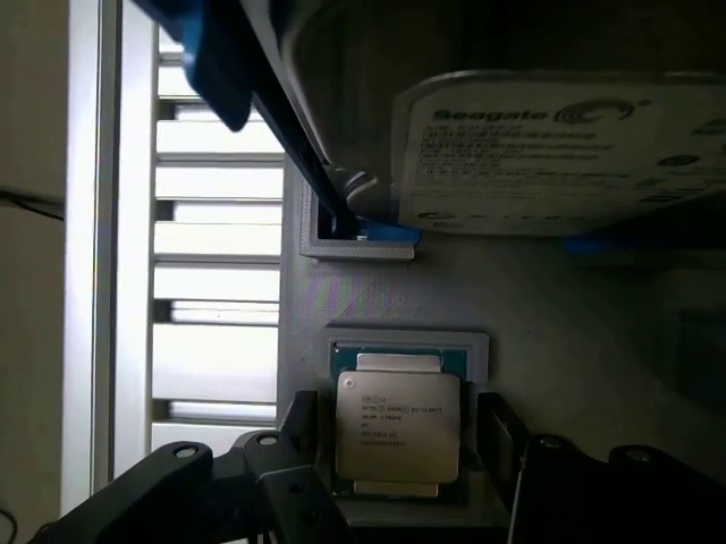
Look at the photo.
[request] What's the distance from my viewpoint to point (131, 482)?
[reply] About 85 mm.
[request] camera to point (275, 347) distance pls
[reply] That's 173 mm.
[request] Does point (266, 447) lie farther from the camera than point (276, 273)?
[reply] No.
